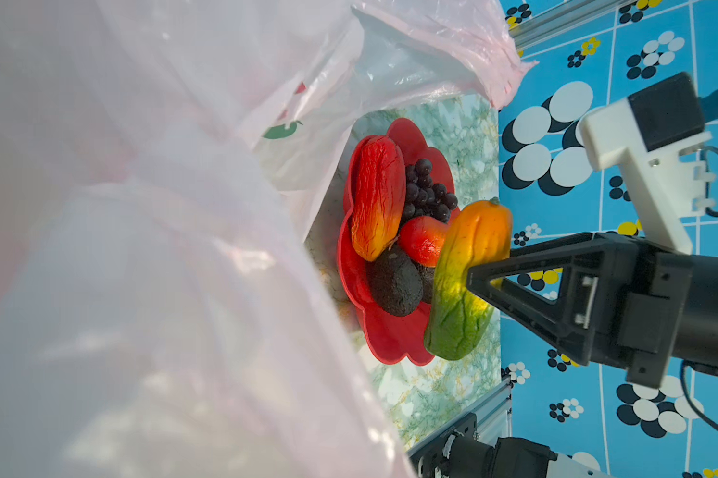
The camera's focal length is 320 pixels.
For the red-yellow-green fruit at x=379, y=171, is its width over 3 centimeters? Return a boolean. True
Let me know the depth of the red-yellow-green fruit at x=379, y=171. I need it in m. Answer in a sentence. From the viewpoint of this photo, the red-yellow-green fruit at x=379, y=171 is 0.298 meters away.
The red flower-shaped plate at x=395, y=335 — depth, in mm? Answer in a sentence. In camera coordinates, the red flower-shaped plate at x=395, y=335 has a depth of 369 millimeters.
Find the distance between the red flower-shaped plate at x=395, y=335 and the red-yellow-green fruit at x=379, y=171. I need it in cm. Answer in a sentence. As the crow flies, the red flower-shaped plate at x=395, y=335 to the red-yellow-green fruit at x=379, y=171 is 17.1 centimeters.
